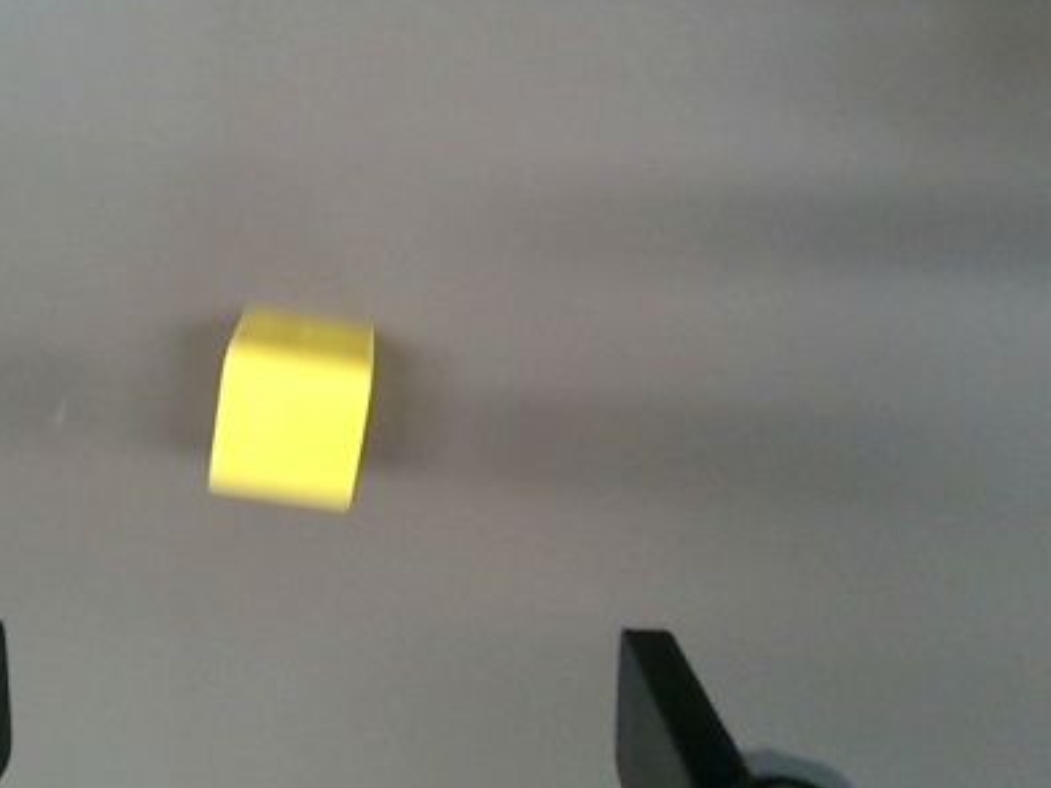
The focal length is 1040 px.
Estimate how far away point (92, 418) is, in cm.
40.4
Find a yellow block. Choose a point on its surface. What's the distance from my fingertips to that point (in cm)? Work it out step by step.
Where the fingertips would meet: at (322, 654), depth ≈ 16.4 cm
Yellow block: at (297, 372), depth ≈ 34.9 cm
Ahead = object depth - fingertip depth = 34.9 - 16.4 = 18.5 cm
Right of the fingertips ≈ -2.1 cm
Down from the fingertips ≈ -2.7 cm
Straight-line distance = √(ahead² + right² + down²) = √(18.5² + (-2.1)² + (-2.7)²) = 18.8 cm
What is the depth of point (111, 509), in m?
0.413
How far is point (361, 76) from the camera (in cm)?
37.3
